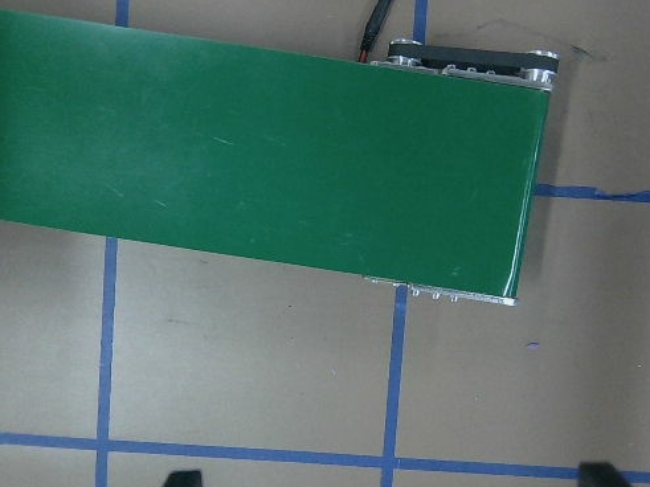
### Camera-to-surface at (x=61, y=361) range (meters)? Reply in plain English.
From the viewpoint of this photo, the surface at (x=61, y=361) is 0.527 m away.

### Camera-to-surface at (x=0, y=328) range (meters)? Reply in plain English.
From the viewpoint of this photo, the surface at (x=0, y=328) is 0.526 m away.

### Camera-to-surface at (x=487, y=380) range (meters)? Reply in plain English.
From the viewpoint of this photo, the surface at (x=487, y=380) is 0.517 m away.

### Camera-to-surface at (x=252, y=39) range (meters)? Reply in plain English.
From the viewpoint of this photo, the surface at (x=252, y=39) is 0.506 m away.

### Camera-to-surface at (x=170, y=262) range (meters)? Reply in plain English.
From the viewpoint of this photo, the surface at (x=170, y=262) is 0.519 m away.

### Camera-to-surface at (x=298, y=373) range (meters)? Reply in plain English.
From the viewpoint of this photo, the surface at (x=298, y=373) is 0.521 m away.

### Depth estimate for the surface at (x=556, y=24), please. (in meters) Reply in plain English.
The surface at (x=556, y=24) has a depth from the camera of 0.497 m.

